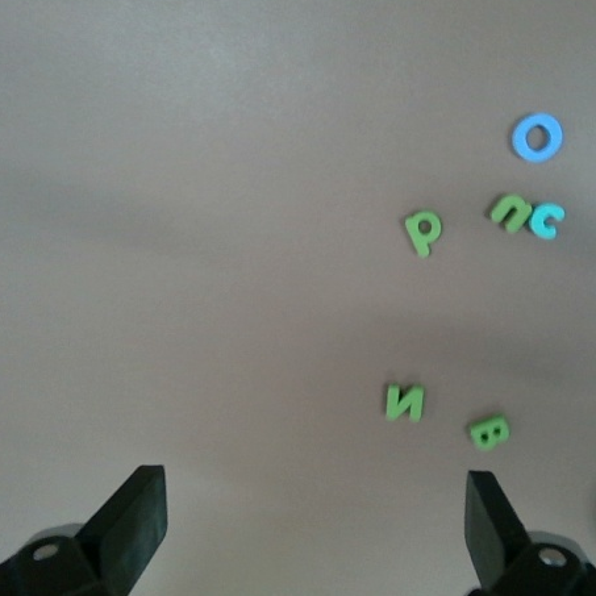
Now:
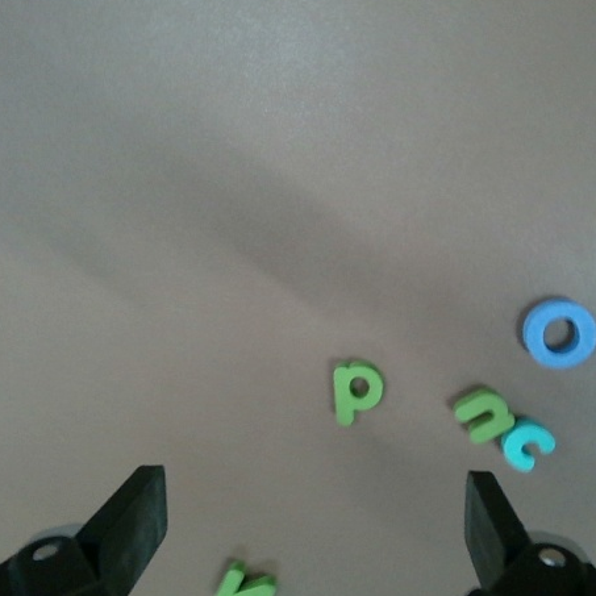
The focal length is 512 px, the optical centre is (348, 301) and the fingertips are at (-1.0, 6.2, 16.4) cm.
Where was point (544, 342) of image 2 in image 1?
[528, 147]
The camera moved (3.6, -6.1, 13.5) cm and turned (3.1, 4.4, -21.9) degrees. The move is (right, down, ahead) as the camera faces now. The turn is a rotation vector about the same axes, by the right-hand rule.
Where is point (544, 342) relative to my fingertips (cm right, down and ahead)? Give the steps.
Same point in image 1: (528, 147)
Lens distortion: small
With the camera's turn undone = (528, 147) rotated by (-3.1, -4.4, 21.9) degrees = (521, 247)
Disparity in y = 247 - 342 = -95 px
Pixels from centre = 247 - 301 = -54 px
Depth = (focal length * move down - pixels from centre * move ahead) / disparity = (512 * (-6.1) - (-54) * 13.5) / (-95) = (-3123.2 - (-729)) / (-95) = -2394.2 / (-95) = 25.2 cm
Right of the camera = (x - centre x) * depth / focal length = (544 - 348) * 25.2 / 512 = 9.6 cm
Down from the camera = (y - centre y) * depth / focal length = (342 - 301) * 25.2 / 512 = 2.0 cm
Offset = (right, down, depth) - fingertips = (9.6, 2.0, 25.2) - (-1.0, 6.2, 16.4) = (10.6, -4.2, 8.8) cm
Would closing now pinch that exact spot? no
